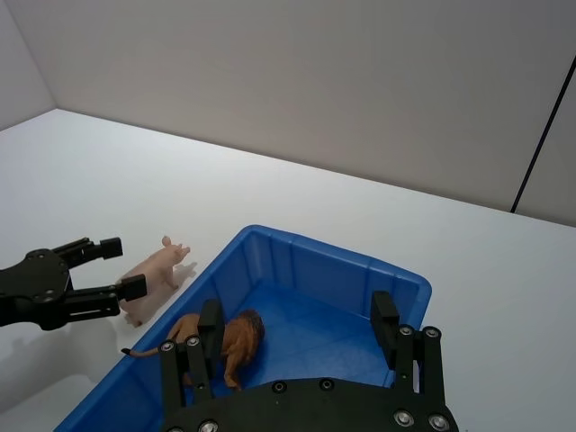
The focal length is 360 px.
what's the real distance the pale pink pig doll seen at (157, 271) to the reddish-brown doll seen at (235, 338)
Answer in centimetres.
11.7 cm
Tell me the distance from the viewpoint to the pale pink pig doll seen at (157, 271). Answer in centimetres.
35.8 cm
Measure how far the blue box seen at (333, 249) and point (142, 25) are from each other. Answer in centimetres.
50.7 cm
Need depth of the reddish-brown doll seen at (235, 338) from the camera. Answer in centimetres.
29.4 cm
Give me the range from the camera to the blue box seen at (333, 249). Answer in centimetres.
31.8 cm
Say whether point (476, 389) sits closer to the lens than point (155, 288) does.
Yes
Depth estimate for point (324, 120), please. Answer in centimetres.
51.4 cm
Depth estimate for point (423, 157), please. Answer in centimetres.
46.9 cm
